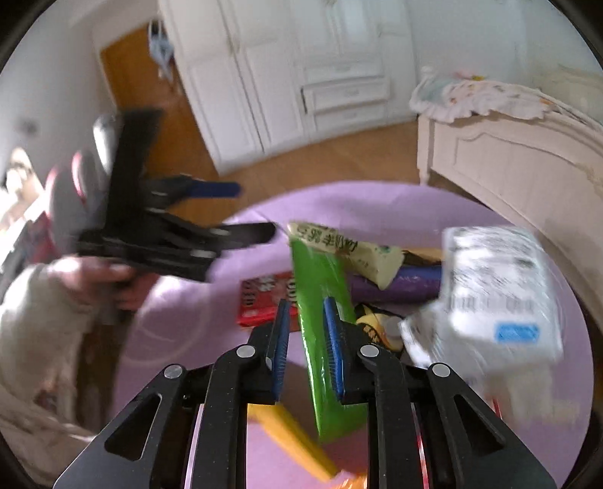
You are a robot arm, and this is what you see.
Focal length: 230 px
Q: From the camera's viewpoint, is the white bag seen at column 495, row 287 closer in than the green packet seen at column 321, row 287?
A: yes
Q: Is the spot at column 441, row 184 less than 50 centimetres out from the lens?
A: no
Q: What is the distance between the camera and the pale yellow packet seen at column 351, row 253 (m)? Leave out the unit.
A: 0.199
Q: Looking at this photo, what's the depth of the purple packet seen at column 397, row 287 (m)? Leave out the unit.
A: 0.184
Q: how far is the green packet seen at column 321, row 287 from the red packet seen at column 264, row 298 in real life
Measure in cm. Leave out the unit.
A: 5.5
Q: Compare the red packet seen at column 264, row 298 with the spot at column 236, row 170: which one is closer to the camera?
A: red packet seen at column 264, row 298
